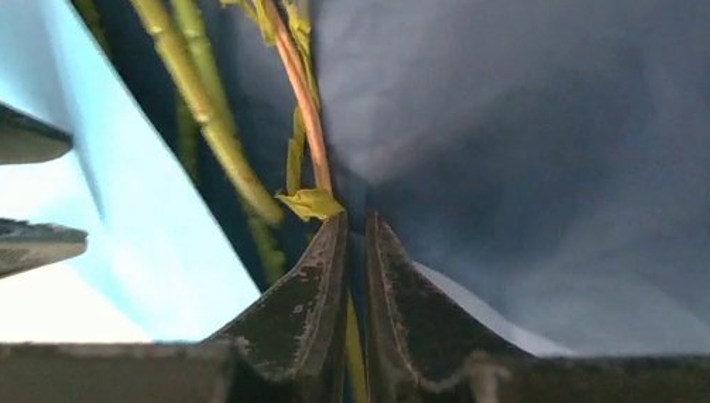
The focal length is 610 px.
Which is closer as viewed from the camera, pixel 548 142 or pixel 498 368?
pixel 498 368

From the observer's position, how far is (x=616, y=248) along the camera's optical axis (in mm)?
120

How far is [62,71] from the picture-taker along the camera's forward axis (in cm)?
19.7

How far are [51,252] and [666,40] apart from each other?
0.590 feet

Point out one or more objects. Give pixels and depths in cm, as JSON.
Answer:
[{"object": "thin green stems", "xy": [168, 45], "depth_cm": 15.5}]

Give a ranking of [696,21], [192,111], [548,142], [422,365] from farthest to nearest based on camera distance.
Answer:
1. [192,111]
2. [548,142]
3. [696,21]
4. [422,365]

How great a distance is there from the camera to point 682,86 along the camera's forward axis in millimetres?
102

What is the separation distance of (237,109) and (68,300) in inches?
6.06

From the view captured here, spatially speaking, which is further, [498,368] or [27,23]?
[27,23]

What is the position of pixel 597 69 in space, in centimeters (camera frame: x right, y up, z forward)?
(4.4, 2.4, 10.8)

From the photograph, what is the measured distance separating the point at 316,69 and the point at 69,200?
0.14 m

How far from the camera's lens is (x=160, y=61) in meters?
0.17

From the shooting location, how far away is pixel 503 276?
13.8 cm

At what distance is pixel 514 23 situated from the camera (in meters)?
0.11

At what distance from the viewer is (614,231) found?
0.391 ft

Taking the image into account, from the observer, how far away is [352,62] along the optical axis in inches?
5.40

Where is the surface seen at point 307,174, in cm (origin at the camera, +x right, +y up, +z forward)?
(-1.2, 0.7, 15.8)

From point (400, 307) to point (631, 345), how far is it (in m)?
0.06
